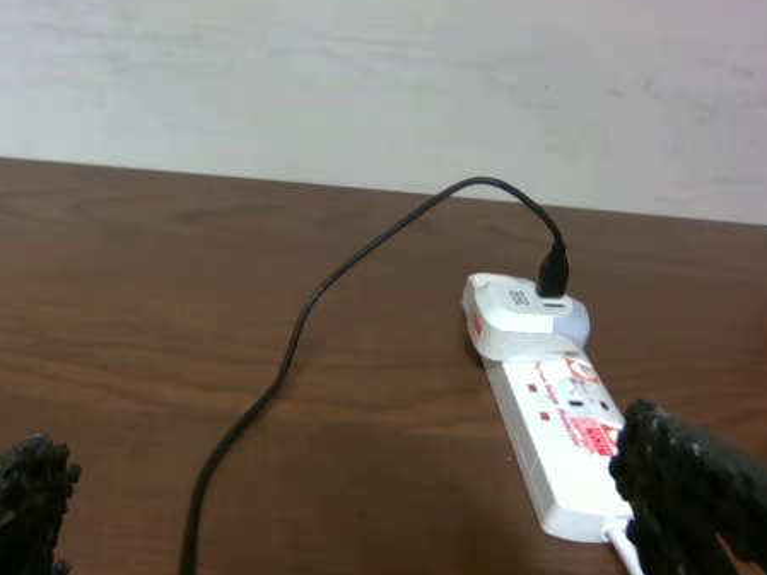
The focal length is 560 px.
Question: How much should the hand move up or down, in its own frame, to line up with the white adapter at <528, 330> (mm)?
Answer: It's 102 mm down.

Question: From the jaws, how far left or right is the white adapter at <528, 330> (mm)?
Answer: 123 mm to the right, approximately.

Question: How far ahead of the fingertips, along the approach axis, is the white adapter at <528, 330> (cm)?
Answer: 21.6 cm in the pointing direction.

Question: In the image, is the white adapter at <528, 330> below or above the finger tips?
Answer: In the image, the white adapter at <528, 330> is above the finger tips.

